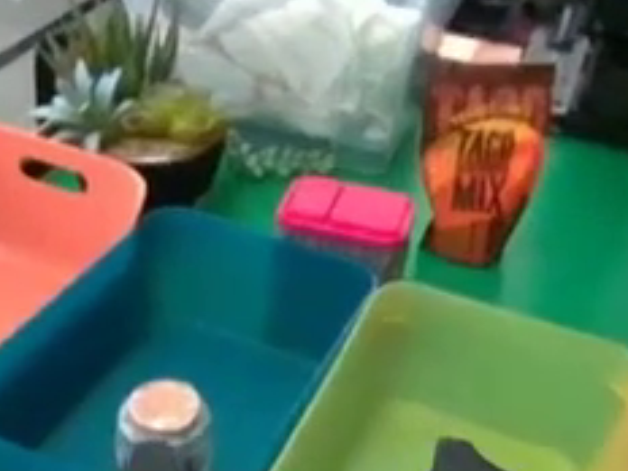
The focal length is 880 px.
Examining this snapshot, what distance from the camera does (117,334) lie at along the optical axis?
45.7cm

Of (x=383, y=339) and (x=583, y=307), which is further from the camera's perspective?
(x=583, y=307)

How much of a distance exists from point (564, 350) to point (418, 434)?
8.3cm

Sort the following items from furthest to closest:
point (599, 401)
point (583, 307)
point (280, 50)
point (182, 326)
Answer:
point (280, 50) → point (583, 307) → point (182, 326) → point (599, 401)

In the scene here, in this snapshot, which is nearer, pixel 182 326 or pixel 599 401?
pixel 599 401

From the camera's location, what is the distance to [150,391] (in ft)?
1.206

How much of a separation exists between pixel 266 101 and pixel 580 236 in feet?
0.807

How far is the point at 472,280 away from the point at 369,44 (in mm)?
183

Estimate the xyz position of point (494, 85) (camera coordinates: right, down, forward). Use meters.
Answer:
(0.105, -0.087, 0.548)

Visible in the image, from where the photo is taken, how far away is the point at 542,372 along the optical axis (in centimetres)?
43.5

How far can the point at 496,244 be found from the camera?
0.585m

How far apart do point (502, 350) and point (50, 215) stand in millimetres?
267

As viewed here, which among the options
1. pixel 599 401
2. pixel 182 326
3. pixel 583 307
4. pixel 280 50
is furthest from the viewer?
pixel 280 50

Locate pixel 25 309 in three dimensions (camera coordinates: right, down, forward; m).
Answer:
(-0.169, 0.043, 0.499)

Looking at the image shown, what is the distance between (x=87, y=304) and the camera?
1.378 ft

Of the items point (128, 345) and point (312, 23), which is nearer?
point (128, 345)

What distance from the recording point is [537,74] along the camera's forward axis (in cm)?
55.1

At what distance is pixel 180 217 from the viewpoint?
468 millimetres

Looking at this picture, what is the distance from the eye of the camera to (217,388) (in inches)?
18.10

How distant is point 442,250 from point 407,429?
16.4cm

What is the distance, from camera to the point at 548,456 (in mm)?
445

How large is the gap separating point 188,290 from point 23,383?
127 mm

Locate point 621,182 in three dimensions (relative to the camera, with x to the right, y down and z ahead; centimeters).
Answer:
(23.6, -3.9, 71.9)
